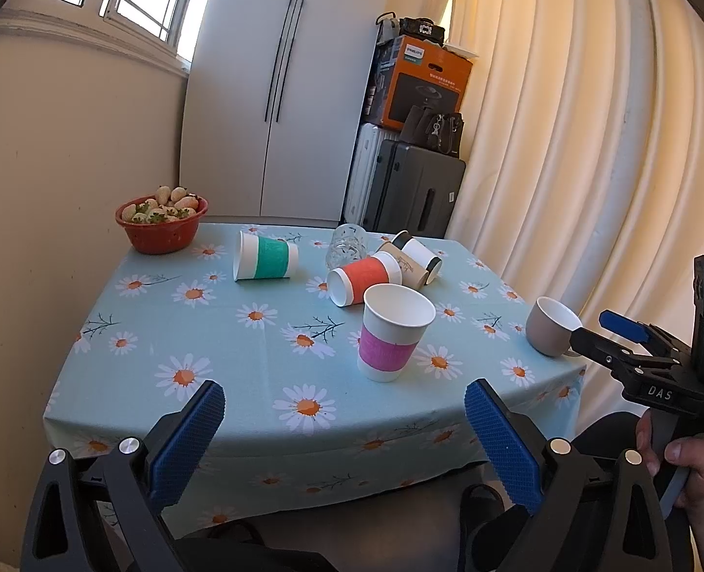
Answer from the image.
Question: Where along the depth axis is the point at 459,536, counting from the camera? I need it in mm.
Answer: 476 mm

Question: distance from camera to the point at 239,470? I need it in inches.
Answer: 9.9 in

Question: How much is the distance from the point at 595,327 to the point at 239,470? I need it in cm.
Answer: 106.7 cm

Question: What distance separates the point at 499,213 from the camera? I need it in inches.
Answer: 47.3 in

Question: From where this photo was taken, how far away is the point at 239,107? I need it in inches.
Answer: 53.0 in

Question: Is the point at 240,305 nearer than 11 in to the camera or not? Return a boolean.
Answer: False

